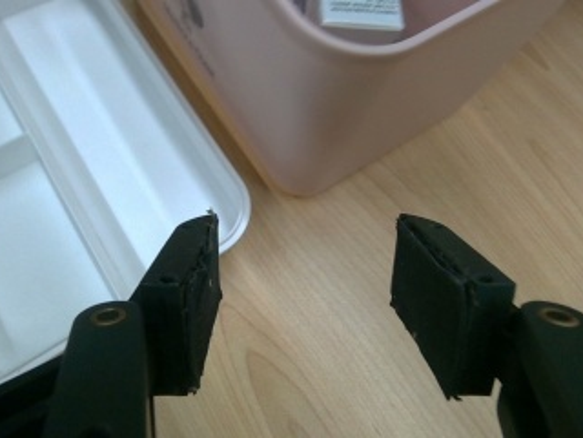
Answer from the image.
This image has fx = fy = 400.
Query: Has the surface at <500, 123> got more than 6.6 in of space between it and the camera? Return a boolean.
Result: True
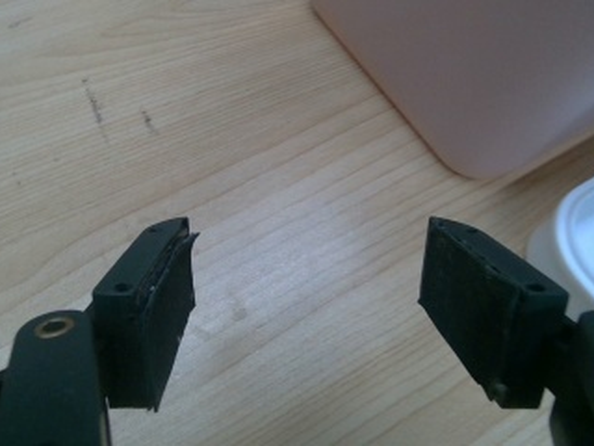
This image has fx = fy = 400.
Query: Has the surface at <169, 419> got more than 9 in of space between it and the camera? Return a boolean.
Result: False
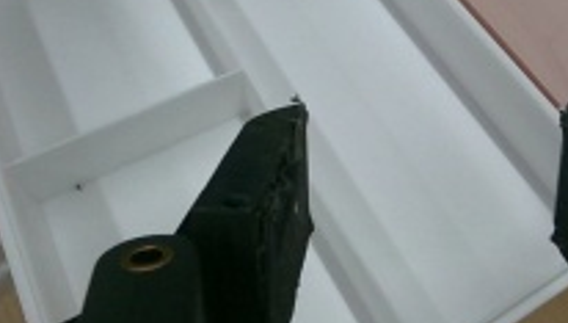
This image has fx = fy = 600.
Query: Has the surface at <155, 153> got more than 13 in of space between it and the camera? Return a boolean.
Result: False
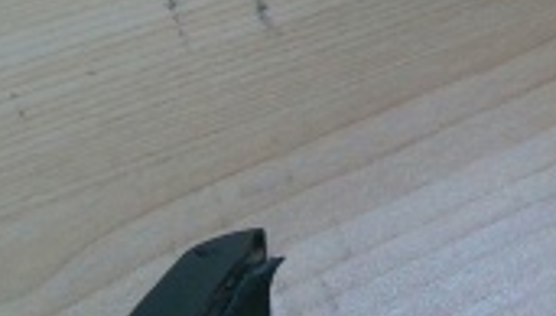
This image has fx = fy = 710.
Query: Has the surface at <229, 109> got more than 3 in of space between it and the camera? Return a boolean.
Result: True
